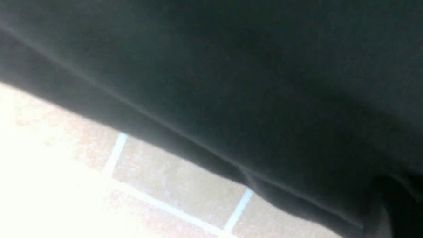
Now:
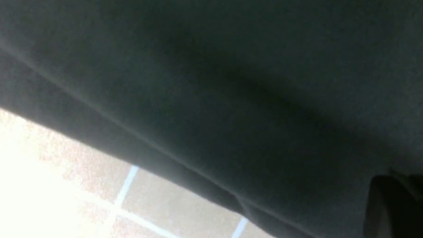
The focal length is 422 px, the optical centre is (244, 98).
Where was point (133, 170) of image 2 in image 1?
[122, 136]
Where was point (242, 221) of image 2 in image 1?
[247, 193]
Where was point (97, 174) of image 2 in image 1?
[82, 141]
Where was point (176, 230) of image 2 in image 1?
[174, 202]
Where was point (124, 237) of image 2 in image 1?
[116, 209]
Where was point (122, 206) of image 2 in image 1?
[113, 176]
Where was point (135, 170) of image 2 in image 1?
[124, 136]
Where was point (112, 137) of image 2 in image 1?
[95, 99]
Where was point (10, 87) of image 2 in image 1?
out of view
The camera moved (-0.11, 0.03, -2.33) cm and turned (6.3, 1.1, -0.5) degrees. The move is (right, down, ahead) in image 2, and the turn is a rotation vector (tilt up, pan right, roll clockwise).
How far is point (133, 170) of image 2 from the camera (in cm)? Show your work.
Match in image 1: (122, 136)
Lens distortion: small
Corrected for the turn = (122, 136) rotated by (-6.3, -1.1, 0.5) degrees = (111, 183)
Disparity in x = 111 − 133 = -22 px
Pixels from centre = 111 − 244 = -133 px
Depth = (focal length × move right − pixels from centre × move ahead) ÷ disparity = (422 × (-0.11) − (-133) × (-2.33)) ÷ (-22) = (-46.42 − 309.89) ÷ (-22) = -356.31 ÷ (-22) = 16.2 cm
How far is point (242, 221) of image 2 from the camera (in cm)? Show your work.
Match in image 1: (247, 193)
Lens distortion: small
Corrected for the turn = (247, 193) rotated by (-6.3, -1.1, 0.5) degrees = (238, 243)
Disparity in y = 243 − 221 = 22 px
Pixels from centre = 243 − 98 = 145 px
Depth = (focal length × move down − pixels from centre × move ahead) ÷ disparity = (422 × 0.03 − 145 × (-2.33)) ÷ 22 = (12.66 − (-337.85)) ÷ 22 = 350.51 ÷ 22 = 15.9 cm
